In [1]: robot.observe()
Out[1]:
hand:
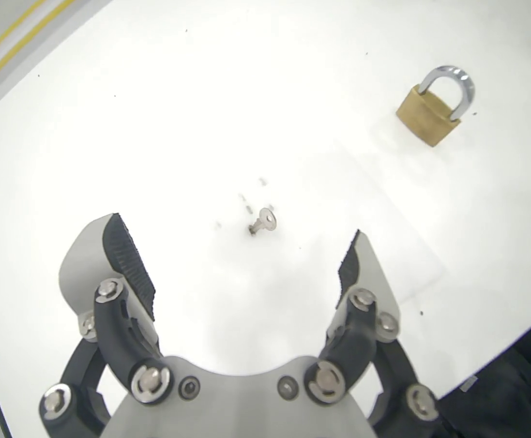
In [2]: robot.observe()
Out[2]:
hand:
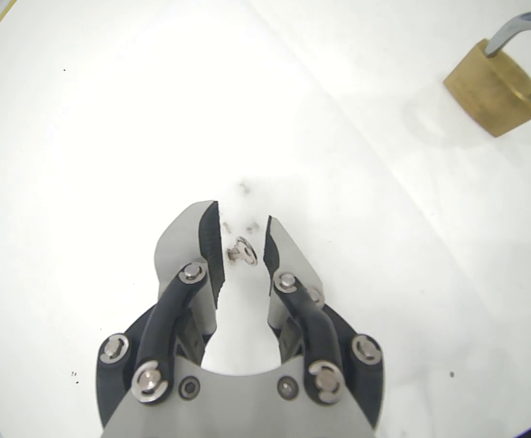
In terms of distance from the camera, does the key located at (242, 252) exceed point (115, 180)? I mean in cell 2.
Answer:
no
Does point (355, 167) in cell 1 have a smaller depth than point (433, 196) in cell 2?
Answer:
no
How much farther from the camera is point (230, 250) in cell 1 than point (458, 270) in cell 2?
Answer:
7.1 centimeters
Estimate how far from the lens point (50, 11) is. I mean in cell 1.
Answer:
approximately 119.1 centimeters
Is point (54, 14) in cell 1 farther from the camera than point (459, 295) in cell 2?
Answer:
yes
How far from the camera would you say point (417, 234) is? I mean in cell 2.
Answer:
approximately 13.7 centimeters
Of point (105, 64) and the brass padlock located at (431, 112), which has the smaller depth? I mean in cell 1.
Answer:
the brass padlock located at (431, 112)
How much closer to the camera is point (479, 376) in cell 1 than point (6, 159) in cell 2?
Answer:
3.8 centimeters
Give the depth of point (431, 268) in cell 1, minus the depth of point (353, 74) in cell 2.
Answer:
3.8 centimeters
